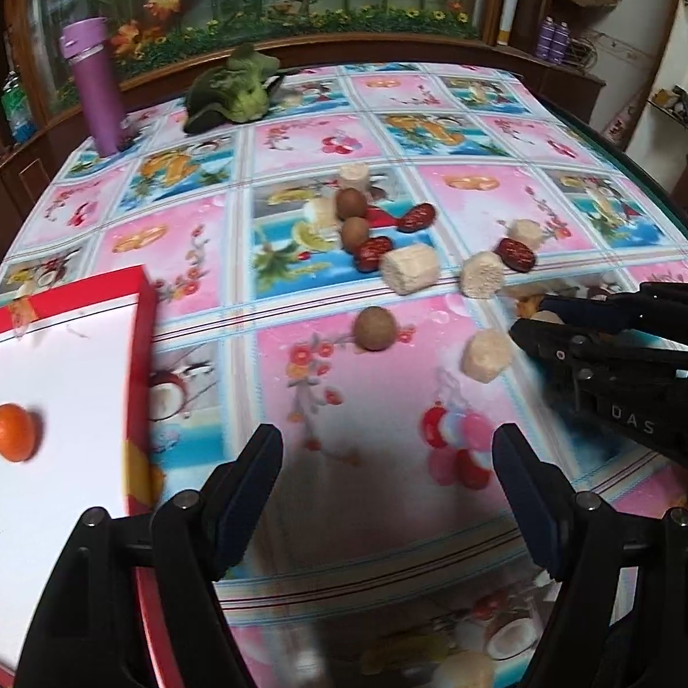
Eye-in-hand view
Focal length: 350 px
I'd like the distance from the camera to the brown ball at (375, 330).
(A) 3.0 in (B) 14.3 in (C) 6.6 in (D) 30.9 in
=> C
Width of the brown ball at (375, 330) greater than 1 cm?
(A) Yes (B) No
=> A
